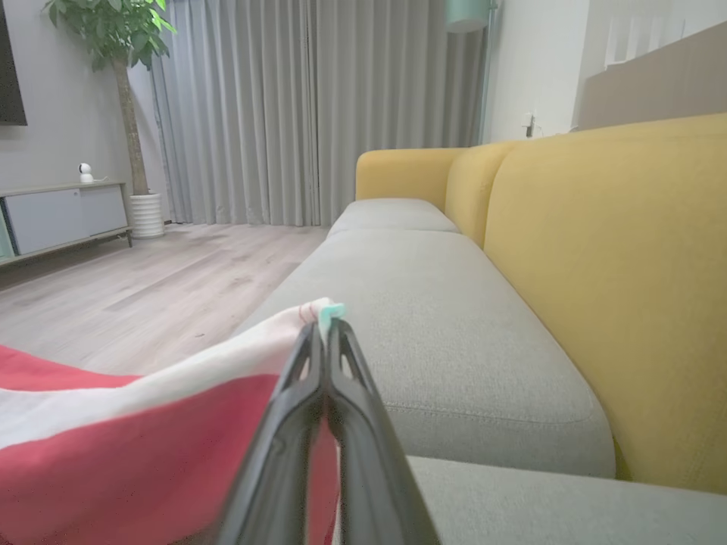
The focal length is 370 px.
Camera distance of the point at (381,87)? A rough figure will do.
Measured from the camera, the point at (381,87) is 3.4 m away.
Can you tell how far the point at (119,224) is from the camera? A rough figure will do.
In camera coordinates, the point at (119,224) has a depth of 2.6 m.
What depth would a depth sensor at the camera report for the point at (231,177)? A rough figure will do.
Looking through the camera, the point at (231,177) is about 3.7 m away.
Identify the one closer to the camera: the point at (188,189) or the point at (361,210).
The point at (188,189) and the point at (361,210) differ in depth, and the closer of them is the point at (361,210).
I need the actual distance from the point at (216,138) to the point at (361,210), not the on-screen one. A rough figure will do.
Measured in 3D, the distance from the point at (216,138) to the point at (361,210) is 2.3 m.
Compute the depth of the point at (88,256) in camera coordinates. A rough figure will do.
Along the camera's viewing axis, the point at (88,256) is 2.5 m out.
